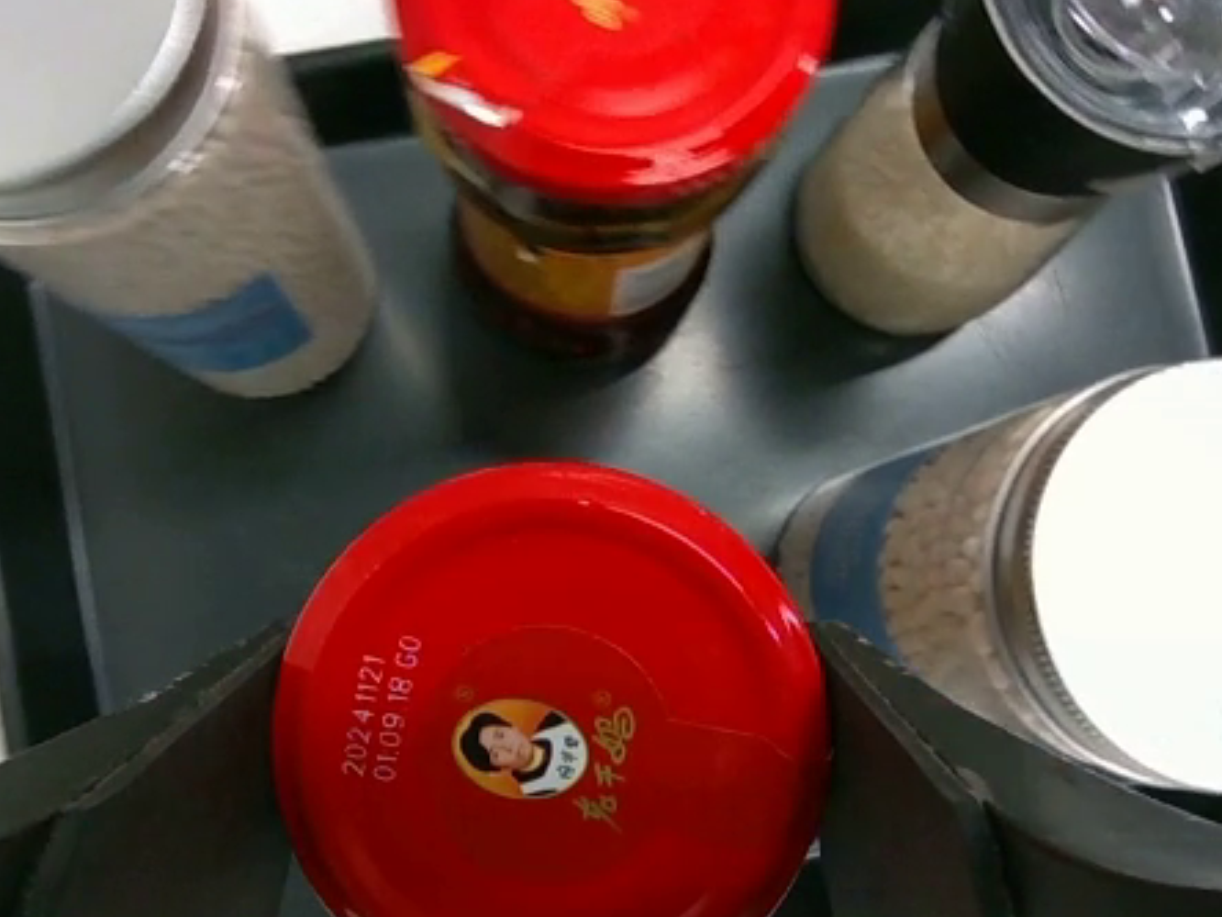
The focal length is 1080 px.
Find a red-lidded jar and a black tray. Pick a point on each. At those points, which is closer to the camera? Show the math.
Red-lidded jar: at (551, 753), depth ~ 12.3 cm
Black tray: at (155, 513), depth ~ 27.9 cm
Depths: 12.3 < 27.9
Answer: red-lidded jar
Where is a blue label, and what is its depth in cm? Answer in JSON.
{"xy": [254, 326], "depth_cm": 21.7}
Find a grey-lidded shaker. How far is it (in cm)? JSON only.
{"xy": [20, 31], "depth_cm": 13.4}
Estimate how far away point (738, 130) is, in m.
0.154
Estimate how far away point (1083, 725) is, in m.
0.140
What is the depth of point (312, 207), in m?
0.205
